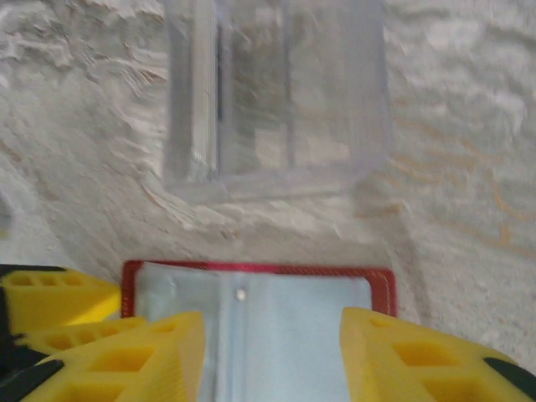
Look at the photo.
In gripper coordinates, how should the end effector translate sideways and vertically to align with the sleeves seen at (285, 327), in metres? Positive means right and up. 0.007, -0.057
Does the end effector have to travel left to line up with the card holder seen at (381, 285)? No.
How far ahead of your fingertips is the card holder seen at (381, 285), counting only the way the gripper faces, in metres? 0.053
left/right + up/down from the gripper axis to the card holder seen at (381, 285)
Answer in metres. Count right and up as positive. 0.052, -0.030
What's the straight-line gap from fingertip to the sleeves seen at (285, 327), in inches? 3.1
